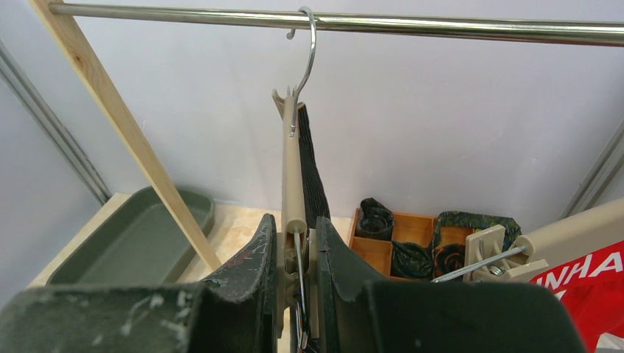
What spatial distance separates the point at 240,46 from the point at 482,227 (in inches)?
23.86

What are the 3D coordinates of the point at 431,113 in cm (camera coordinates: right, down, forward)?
(21.6, -11.5, 57.8)

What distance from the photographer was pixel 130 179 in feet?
2.994

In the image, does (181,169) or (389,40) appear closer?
(389,40)

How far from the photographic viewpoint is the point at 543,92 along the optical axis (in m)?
0.511

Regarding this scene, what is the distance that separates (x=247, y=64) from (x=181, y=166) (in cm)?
36.8

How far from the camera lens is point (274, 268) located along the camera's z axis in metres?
0.086

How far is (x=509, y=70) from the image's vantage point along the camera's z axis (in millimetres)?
500

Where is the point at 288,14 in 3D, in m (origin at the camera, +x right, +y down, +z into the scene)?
(-0.018, -0.123, 0.241)

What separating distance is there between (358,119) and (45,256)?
0.879 m

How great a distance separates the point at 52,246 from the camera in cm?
84.4

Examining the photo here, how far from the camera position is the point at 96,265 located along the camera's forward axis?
75.3 cm

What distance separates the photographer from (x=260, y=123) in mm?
681

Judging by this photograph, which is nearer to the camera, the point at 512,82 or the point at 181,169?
the point at 512,82

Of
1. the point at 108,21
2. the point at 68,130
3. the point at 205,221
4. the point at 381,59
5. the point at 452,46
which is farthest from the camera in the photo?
the point at 68,130

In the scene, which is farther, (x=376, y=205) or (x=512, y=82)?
(x=376, y=205)

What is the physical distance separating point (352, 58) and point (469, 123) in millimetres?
242

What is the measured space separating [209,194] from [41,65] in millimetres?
465

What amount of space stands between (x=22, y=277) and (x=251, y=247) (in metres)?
0.998

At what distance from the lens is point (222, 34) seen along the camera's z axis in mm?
567

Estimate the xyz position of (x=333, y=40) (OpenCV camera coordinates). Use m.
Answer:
(0.035, -0.227, 0.530)

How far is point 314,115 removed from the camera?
2.083 ft

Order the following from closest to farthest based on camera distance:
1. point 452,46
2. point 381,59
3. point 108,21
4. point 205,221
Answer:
point 452,46 < point 381,59 < point 108,21 < point 205,221
